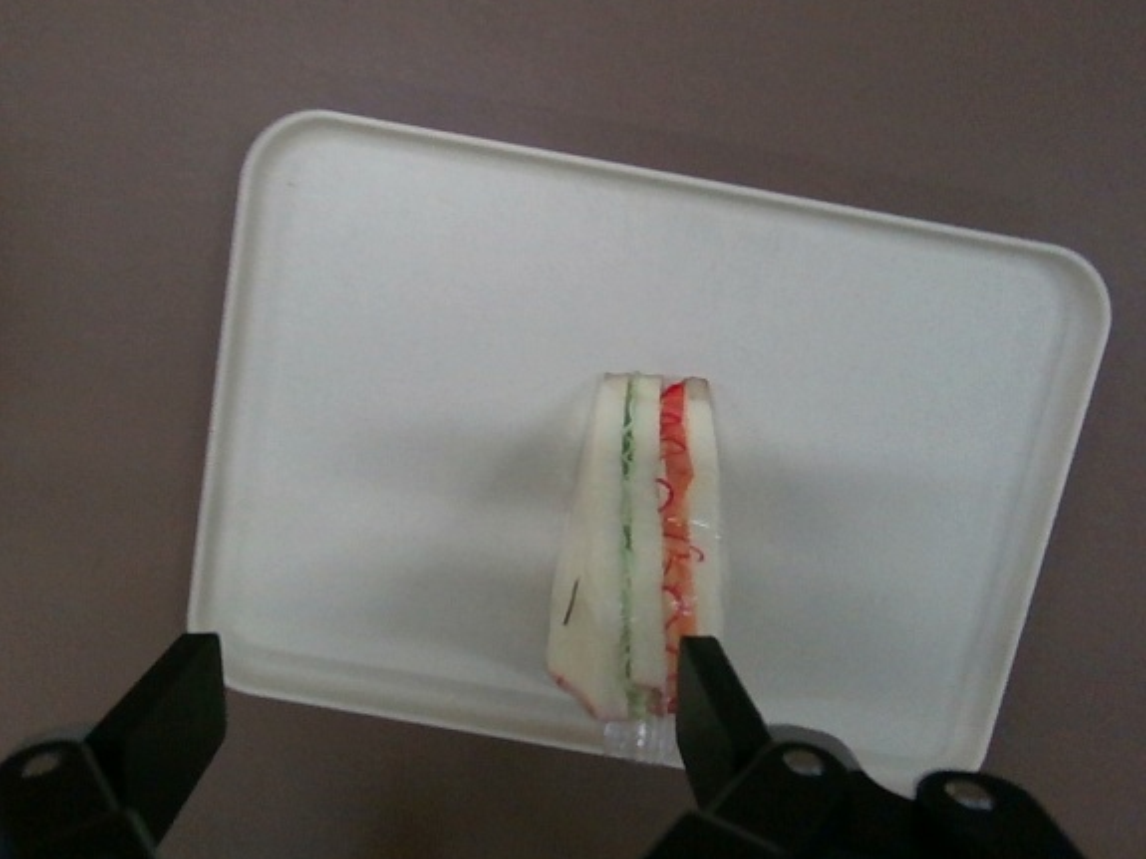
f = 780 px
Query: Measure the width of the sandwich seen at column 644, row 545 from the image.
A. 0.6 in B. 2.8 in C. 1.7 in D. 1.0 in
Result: B
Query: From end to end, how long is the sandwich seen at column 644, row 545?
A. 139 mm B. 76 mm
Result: A
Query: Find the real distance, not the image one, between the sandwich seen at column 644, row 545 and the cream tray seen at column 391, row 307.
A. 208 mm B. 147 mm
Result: B
